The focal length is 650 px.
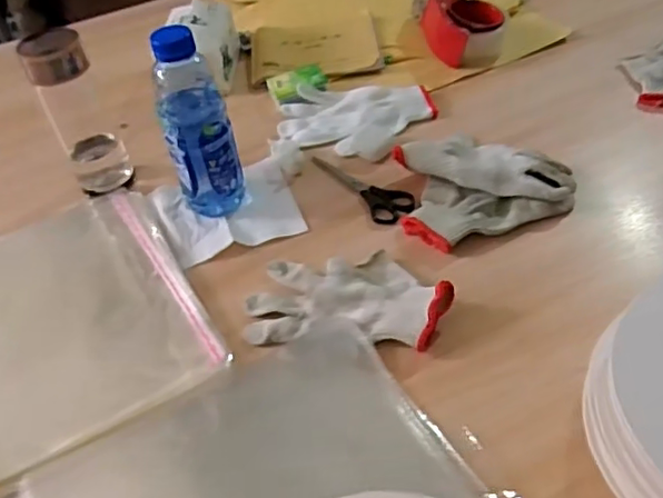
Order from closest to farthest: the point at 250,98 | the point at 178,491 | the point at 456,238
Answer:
the point at 178,491
the point at 456,238
the point at 250,98

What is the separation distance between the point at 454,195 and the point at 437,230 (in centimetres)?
5.9

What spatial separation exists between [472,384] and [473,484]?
9.0 cm

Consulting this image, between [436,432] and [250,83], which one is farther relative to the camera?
[250,83]

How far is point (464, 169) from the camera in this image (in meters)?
0.689

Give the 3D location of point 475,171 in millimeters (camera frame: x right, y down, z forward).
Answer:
(153, -82, 686)

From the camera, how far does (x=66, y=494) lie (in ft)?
1.641

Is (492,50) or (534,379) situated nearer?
(534,379)

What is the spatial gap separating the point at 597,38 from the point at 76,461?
2.795 feet

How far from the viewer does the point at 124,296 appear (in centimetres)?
64.3

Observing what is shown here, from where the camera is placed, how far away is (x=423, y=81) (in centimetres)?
86.9

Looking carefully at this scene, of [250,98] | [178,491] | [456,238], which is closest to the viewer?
[178,491]

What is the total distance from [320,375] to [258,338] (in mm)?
69

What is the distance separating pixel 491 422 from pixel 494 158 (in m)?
0.303

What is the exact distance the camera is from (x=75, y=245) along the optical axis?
2.291ft

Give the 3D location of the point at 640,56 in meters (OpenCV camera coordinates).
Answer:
(0.414, -0.259, 0.868)

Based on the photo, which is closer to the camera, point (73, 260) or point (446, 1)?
point (73, 260)

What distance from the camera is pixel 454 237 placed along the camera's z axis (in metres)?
0.647

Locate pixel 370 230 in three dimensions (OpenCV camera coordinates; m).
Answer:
(0.042, -0.019, 0.687)

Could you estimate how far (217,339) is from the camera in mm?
588

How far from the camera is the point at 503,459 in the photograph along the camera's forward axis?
19.41 inches

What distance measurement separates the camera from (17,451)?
0.538 metres
